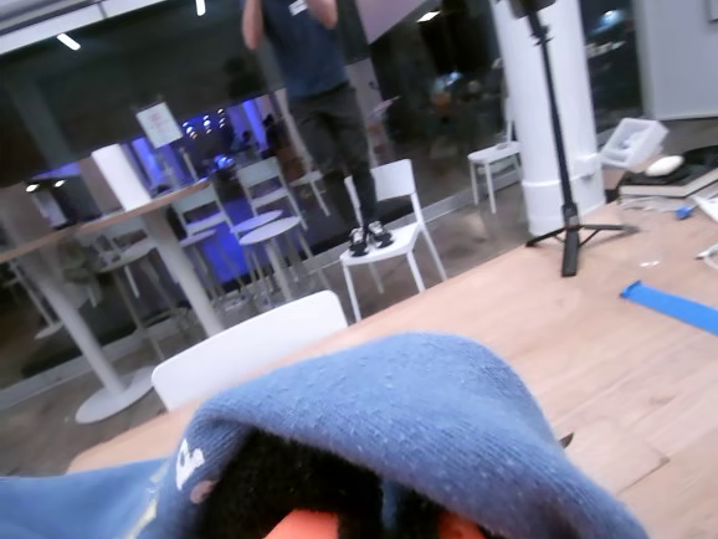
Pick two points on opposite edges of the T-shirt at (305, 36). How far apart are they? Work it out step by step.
Physical size ≈ 26.7 cm
Endpoints: (275, 48), (327, 28)
Apparent size = √((327 - 275)² + (48 - 28)²) = 56 px
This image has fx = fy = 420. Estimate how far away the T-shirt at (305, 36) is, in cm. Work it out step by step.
Depth = focal length · physical size / apparent size = 420 · 26.7 / 56 = 200.2 cm
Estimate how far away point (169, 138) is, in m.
3.069
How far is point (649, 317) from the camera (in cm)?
64.0
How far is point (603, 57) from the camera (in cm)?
437.4
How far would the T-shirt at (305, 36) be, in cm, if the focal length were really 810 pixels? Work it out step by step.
Depth = focal length · physical size / apparent size = 810 · 26.7 / 56 = 386.2 cm
